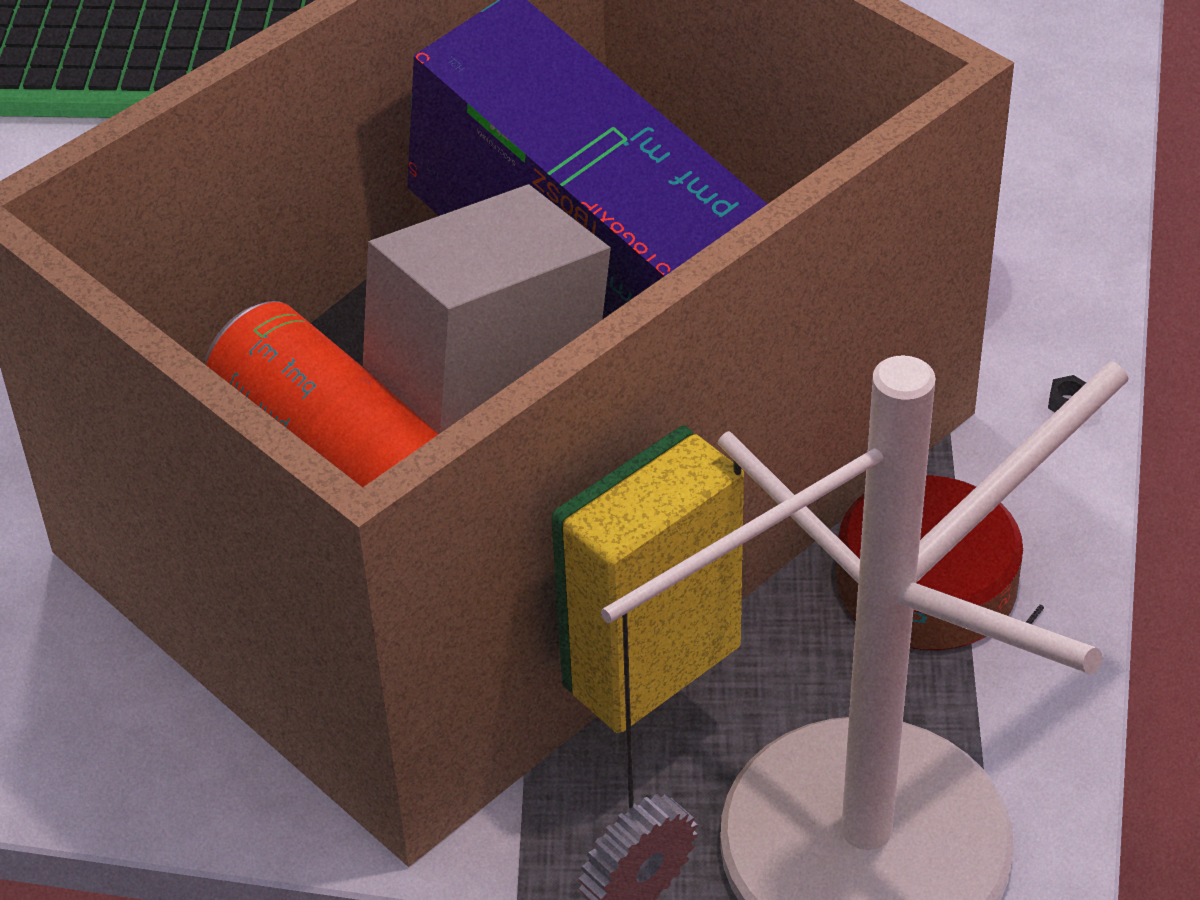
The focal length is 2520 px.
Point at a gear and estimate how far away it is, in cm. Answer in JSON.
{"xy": [640, 852], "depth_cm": 91.8}
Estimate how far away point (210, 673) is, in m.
1.141
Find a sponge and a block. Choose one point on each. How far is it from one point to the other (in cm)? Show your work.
Sponge: pixel (634, 548), depth ≈ 98.3 cm
Block: pixel (478, 300), depth ≈ 102.2 cm
Gap in the image plane ≈ 11.7 cm
Depth gap = 102.2 − 98.3 = 3.9 cm
Straight-line distance = √(gap in the image plane² + depth gap²) = √(11.7² + 3.9²) = 12.3 cm
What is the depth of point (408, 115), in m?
1.219
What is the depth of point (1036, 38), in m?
1.476
